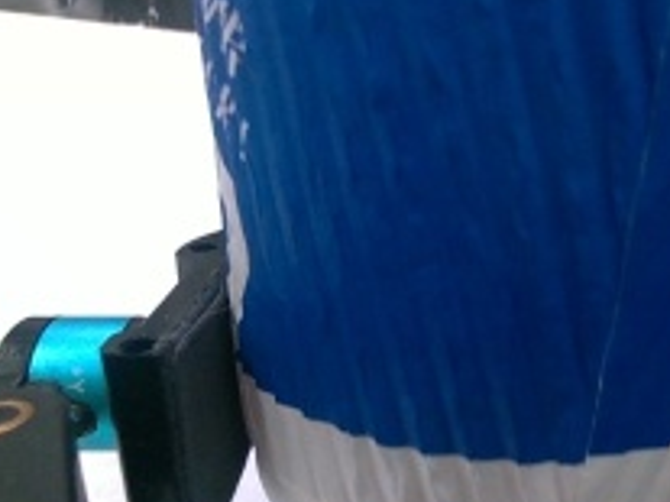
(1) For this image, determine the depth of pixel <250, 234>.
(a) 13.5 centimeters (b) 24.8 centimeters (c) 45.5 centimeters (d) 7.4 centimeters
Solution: d
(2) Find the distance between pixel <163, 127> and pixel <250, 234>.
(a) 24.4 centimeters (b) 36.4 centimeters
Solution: b
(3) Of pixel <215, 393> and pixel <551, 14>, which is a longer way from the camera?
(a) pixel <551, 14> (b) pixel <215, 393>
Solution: b
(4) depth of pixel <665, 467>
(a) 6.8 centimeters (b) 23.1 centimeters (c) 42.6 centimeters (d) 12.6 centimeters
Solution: a
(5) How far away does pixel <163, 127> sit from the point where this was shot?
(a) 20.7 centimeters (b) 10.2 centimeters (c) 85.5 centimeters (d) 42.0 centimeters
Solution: d
